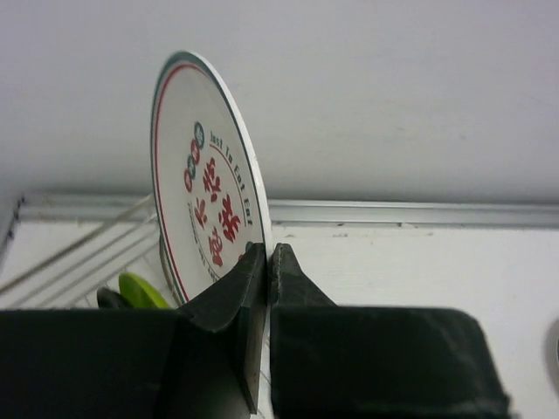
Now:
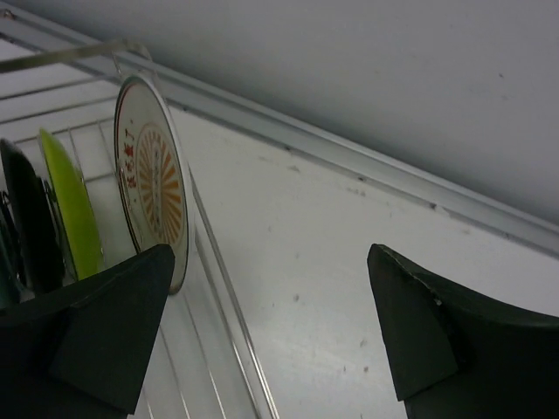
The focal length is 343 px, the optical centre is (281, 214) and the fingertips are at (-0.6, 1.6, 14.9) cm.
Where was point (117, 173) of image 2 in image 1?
[171, 284]
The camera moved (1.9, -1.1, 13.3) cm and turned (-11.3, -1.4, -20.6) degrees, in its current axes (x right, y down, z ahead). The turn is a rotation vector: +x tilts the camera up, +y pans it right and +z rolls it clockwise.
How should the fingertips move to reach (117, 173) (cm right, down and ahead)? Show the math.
Match in image 1: (171, 284)
Lens distortion: small
Without the rotation = (171, 284) rotated by (11.3, 1.4, 20.6) degrees = (176, 176)
Parallax in x = 176 - 117 = 59 px
Pixels from centre = 176 - 281 = -105 px
Depth = (focal length * move right - pixels from centre * move ahead) / parallax = (343 * 1.9 - (-105) * 13.3) / 59 = (651.7 - (-1396.5)) / 59 = 2048.2 / 59 = 34.7 cm
Right of the camera ≈ -16.8 cm
Down from the camera ≈ -4.2 cm
From the fingertips = (right, down, depth) - fingertips = (-16.8, -4.2, 34.7) - (-0.6, 1.6, 14.9) = (-16.2, -5.8, 19.8) cm
Between the fingers? no
